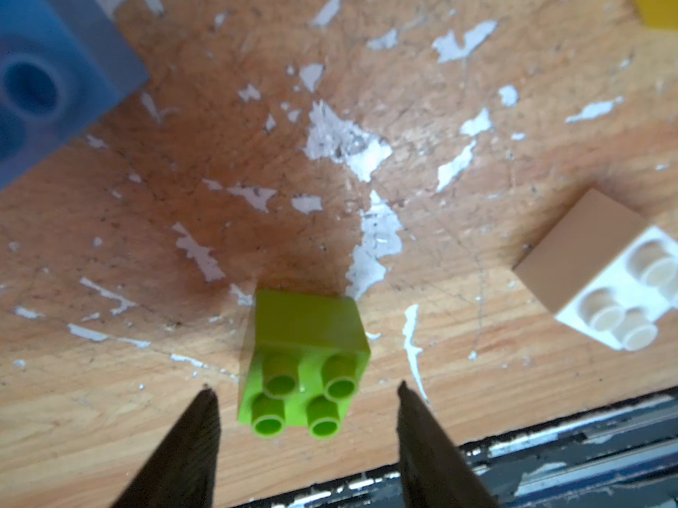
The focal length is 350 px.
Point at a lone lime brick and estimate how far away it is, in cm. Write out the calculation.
Position in the image: (304, 359)
Endpoints: (250, 361), (363, 373)
Apparent size = sqrt((363 - 250)**2 + (373 - 361)**2) = 114 px
Actual size ~ 3.0 cm
Depth = focal length * actual size / apparent size = 350 * 3.0 / 114 = 9.2 cm
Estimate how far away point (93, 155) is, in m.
0.081
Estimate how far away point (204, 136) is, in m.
0.082
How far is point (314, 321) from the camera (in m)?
0.098
